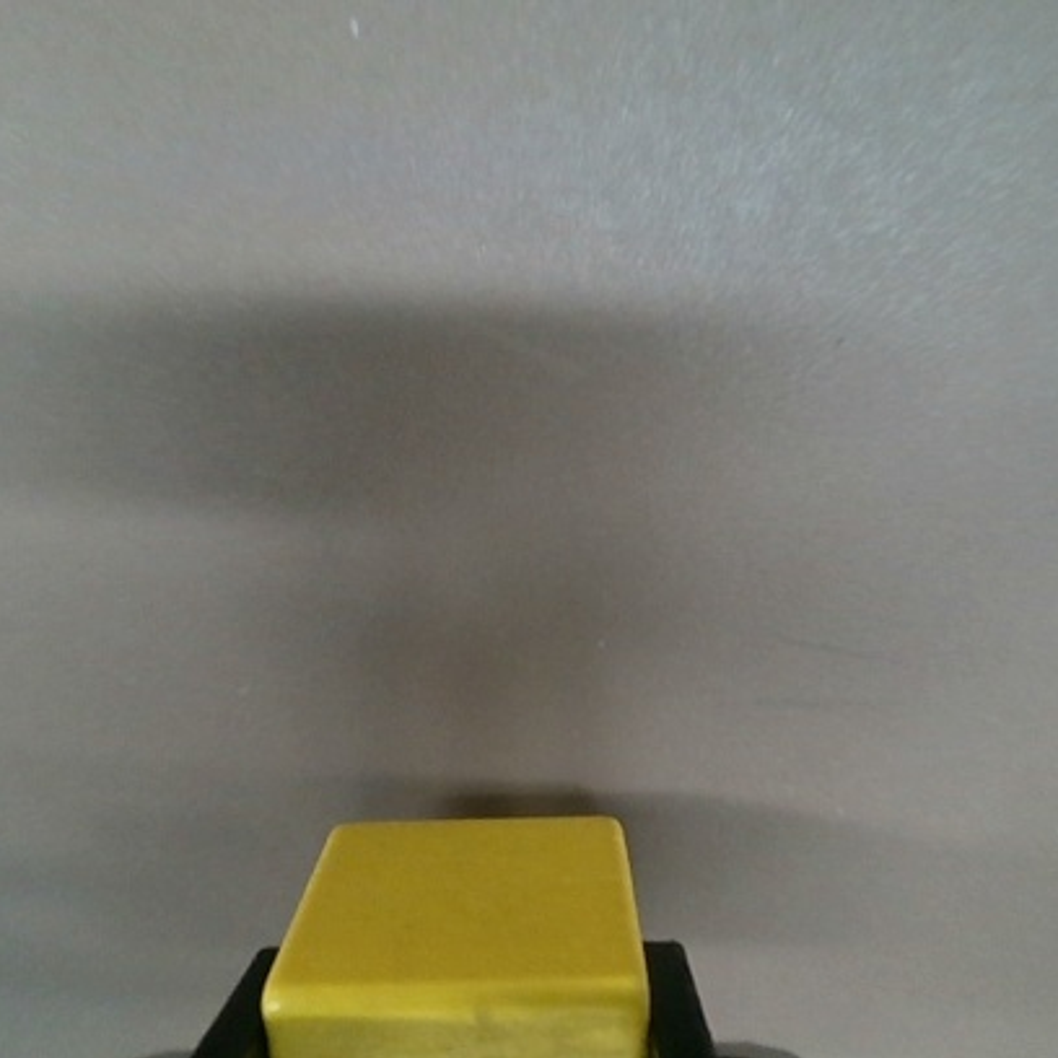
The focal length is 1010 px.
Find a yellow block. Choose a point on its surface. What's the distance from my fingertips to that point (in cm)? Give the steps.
Where the fingertips would meet: pixel (469, 991), depth ≈ 16.4 cm
Yellow block: pixel (452, 999), depth ≈ 12.3 cm
Ahead = object depth − fingertip depth = 12.3 − 16.4 = -4.1 cm
Right of the fingertips ≈ 0.1 cm
Down from the fingertips ≈ -1.4 cm
Distance = √(ahead² + right² + down²) = √((-4.1)² + 0.1² + (-1.4)²) = 4.3 cm
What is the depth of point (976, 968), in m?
0.191
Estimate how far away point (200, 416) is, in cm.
16.6
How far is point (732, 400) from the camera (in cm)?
16.1
